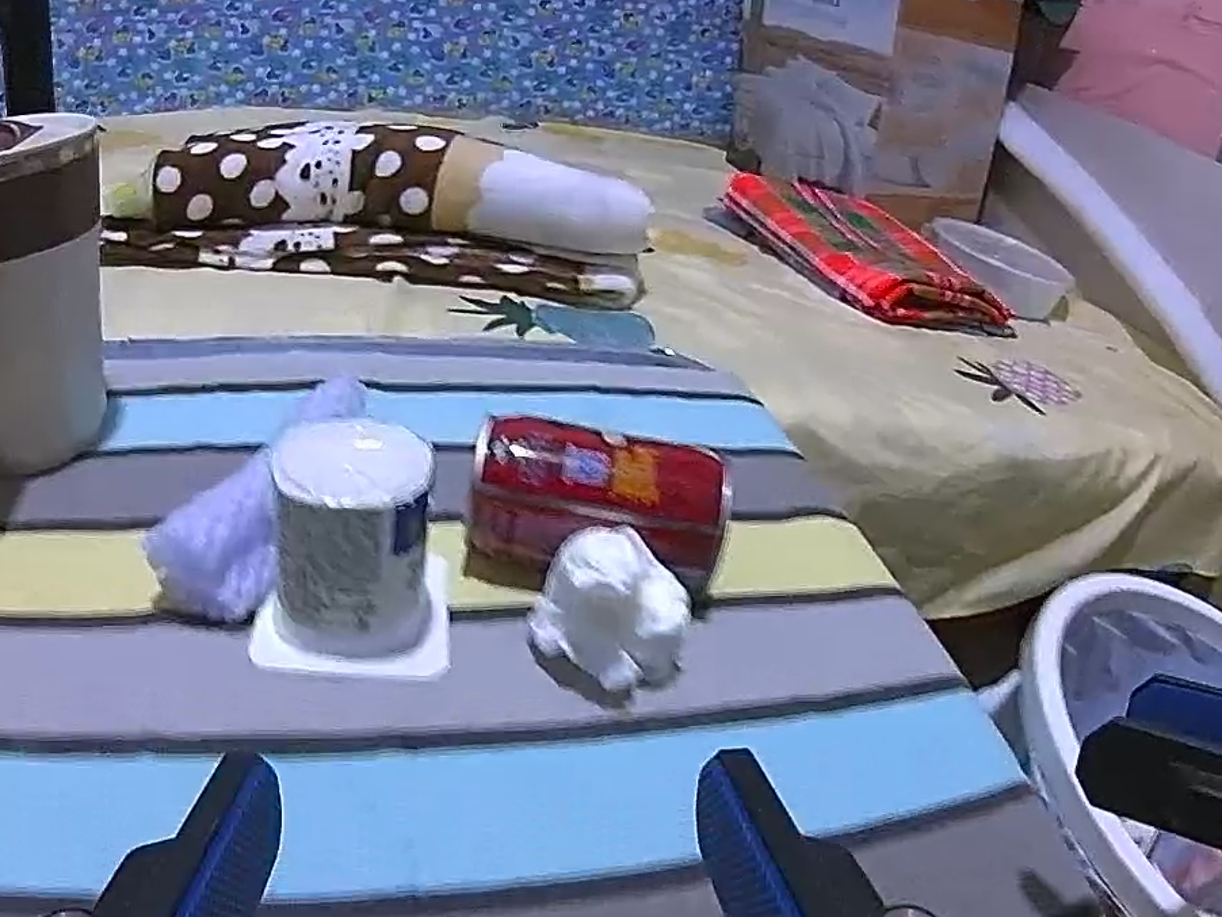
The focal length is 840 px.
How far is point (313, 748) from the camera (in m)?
0.223
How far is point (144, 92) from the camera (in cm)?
111.8
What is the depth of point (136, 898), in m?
0.081
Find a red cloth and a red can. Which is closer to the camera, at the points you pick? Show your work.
Red cloth: pixel (892, 272), depth ≈ 78.6 cm
Red can: pixel (545, 481), depth ≈ 26.6 cm
Depths: 26.6 < 78.6
Closer to the camera: red can
